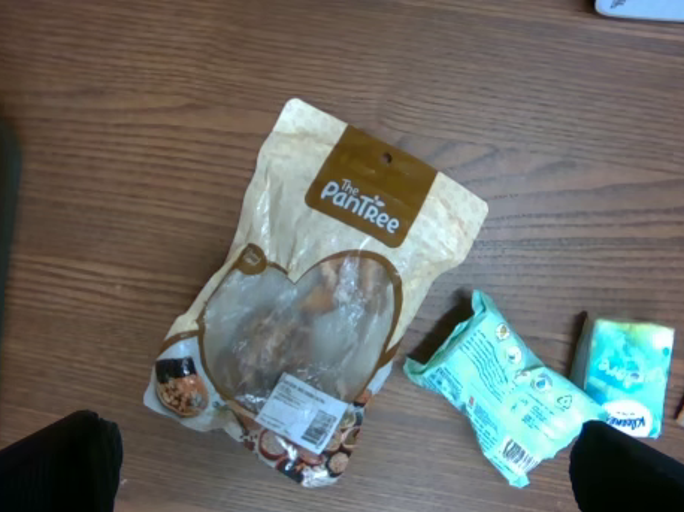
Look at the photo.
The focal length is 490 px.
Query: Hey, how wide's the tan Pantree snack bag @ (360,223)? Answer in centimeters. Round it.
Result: 13 centimeters
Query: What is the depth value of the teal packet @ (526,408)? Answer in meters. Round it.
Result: 0.31 meters
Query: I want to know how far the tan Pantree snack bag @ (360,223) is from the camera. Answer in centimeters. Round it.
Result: 31 centimeters
